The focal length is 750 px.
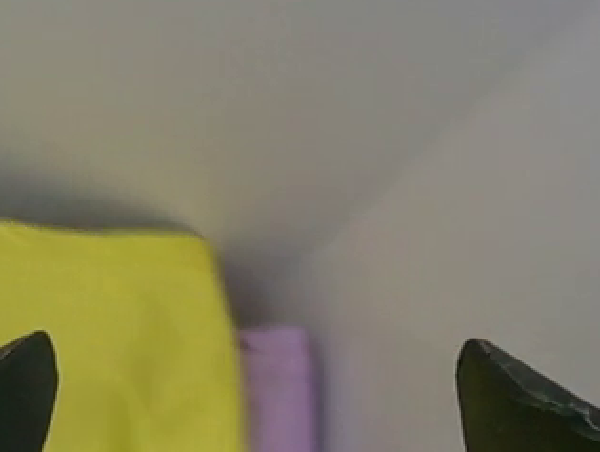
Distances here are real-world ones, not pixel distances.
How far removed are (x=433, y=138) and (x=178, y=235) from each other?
0.533ft

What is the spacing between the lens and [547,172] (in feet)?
1.049

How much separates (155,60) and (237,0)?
2.05 inches

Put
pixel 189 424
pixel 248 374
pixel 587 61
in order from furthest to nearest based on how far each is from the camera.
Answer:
pixel 248 374 → pixel 189 424 → pixel 587 61

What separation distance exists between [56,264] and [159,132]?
0.291 ft

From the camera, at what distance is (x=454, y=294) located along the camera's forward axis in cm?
35.5

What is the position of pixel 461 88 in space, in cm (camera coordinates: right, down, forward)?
(7.7, -6.5, 36.2)

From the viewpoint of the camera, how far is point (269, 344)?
1.422 ft

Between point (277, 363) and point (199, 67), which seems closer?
point (199, 67)

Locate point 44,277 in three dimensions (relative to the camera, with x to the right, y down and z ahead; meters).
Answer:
(-0.134, 0.027, 0.387)

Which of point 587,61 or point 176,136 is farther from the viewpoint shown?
point 176,136

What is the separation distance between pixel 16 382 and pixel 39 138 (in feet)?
0.942

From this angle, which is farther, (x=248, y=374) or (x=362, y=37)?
(x=248, y=374)

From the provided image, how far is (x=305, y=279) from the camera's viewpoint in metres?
0.479

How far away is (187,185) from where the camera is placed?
1.409 ft

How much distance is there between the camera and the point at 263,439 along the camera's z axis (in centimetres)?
40.2

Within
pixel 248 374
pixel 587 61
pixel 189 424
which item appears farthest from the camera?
pixel 248 374

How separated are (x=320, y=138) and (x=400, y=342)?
11.4cm

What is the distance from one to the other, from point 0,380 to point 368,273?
0.312 meters

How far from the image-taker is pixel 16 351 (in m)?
0.130

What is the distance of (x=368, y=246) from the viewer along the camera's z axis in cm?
42.5

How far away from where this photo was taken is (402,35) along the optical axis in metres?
0.335

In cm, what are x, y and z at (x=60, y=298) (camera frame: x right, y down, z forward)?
(-12.5, 3.8, 38.4)
